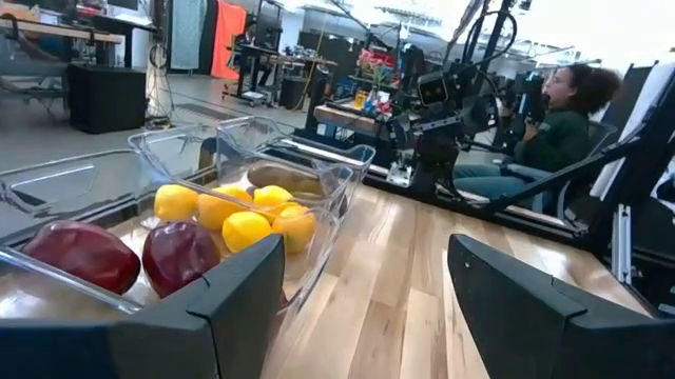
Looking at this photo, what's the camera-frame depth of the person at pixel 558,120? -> 1.84 meters.
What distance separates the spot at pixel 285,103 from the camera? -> 5.66 meters.
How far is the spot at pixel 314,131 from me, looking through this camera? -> 2.01 meters.
